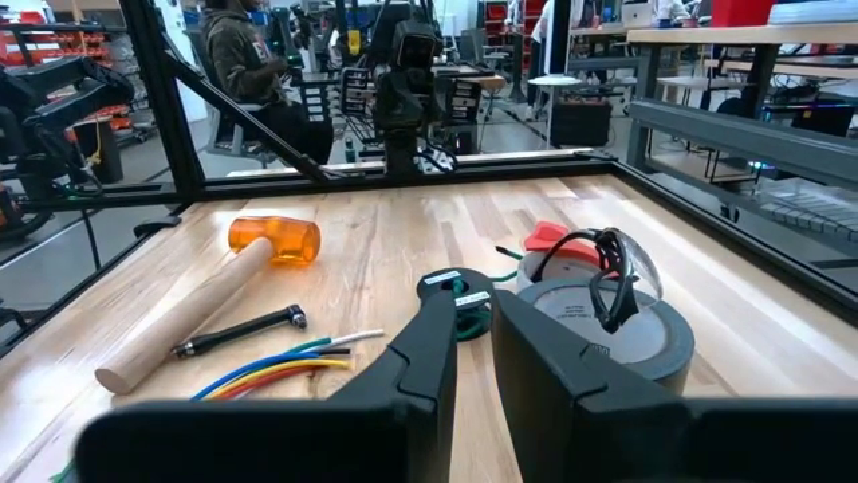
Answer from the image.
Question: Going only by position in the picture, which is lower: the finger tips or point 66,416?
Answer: Point 66,416 is lower in the picture.

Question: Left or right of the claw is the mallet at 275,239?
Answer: The mallet at 275,239 lies to the gripper's left.

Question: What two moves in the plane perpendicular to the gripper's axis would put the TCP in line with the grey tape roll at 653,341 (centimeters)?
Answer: The in-plane displacement from the gripper axis to the grey tape roll at 653,341 amounts to 11.4 centimeters to the right and 8.1 centimeters down.

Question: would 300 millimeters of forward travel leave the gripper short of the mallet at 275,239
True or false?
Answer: True

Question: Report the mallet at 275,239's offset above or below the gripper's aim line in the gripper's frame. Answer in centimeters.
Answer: For the arm to point straight at the mallet at 275,239, its up/down shift in gripper coordinates is 11.7 centimeters down.

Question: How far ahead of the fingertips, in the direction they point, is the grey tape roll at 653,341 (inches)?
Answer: Projected onto the approach axis, the distance from the fingertips to the grey tape roll at 653,341 comes to 4.3 inches.

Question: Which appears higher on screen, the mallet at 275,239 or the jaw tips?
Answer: In the photo, the mallet at 275,239 appears higher than the jaw tips.

